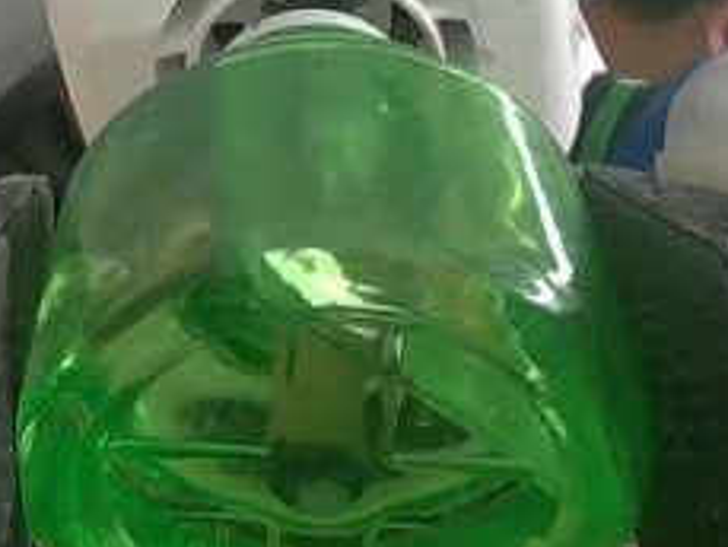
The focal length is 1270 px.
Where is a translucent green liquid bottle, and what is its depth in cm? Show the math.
Location: (332, 421)
Opposite edges: (45, 301), (646, 422)
Size in pixels = sqrt((646 - 45)**2 + (422 - 301)**2) = 613 px
True size ~ 4.1 cm
Depth = focal length * true size / size in pixels = 1270 * 4.1 / 613 = 8.5 cm
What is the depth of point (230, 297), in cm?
8.1
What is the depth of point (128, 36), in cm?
12.9
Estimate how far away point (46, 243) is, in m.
0.10
